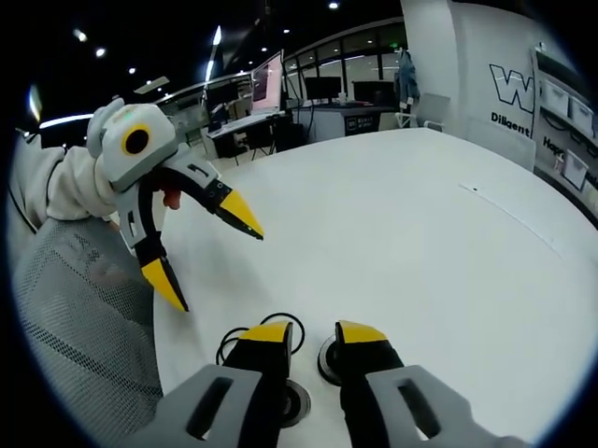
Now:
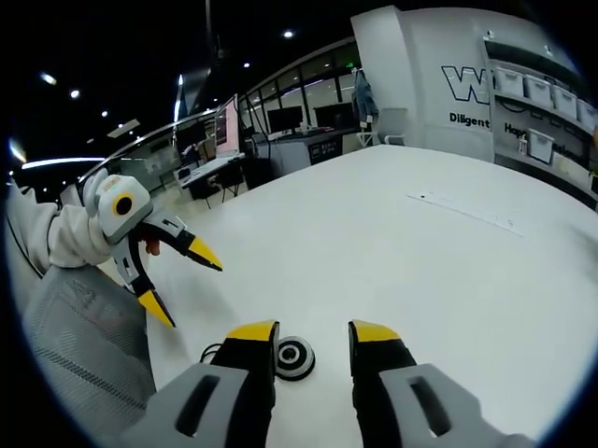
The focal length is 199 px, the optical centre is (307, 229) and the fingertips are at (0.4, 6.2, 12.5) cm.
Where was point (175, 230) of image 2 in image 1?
[204, 179]
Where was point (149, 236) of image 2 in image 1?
[168, 185]
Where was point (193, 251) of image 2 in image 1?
[226, 209]
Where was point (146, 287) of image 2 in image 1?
[153, 254]
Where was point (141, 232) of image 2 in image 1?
[158, 179]
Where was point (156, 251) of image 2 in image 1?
[175, 204]
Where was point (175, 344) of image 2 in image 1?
[186, 326]
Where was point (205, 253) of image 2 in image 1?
[241, 213]
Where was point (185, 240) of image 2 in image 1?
[216, 193]
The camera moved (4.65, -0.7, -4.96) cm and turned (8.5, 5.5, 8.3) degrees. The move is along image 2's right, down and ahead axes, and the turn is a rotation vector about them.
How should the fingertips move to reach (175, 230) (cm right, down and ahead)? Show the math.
Same point in image 1: (204, 179)
Lens distortion: too large to triangulate
Estimated depth ≈ 20.5 cm
Right of the camera ≈ -16.3 cm
Down from the camera ≈ 0.0 cm
From the fingertips = (right, down, depth) - fingertips = (-16.3, 0.0, 20.5) - (0.4, 6.2, 12.5) = (-16.7, -6.2, 8.0) cm
Would the fingertips close on that exact spot? no
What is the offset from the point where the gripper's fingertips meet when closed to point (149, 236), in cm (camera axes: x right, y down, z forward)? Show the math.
Same point in image 1: (168, 185)
Lens distortion: too large to triangulate
Estimated depth ≈ 20.6 cm
Right of the camera ≈ -21.5 cm
Down from the camera ≈ 0.9 cm
From the fingertips = (right, down, depth) - fingertips = (-21.5, 0.9, 20.6) - (0.4, 6.2, 12.5) = (-21.9, -5.3, 8.1) cm
Would the fingertips close on that exact spot? no
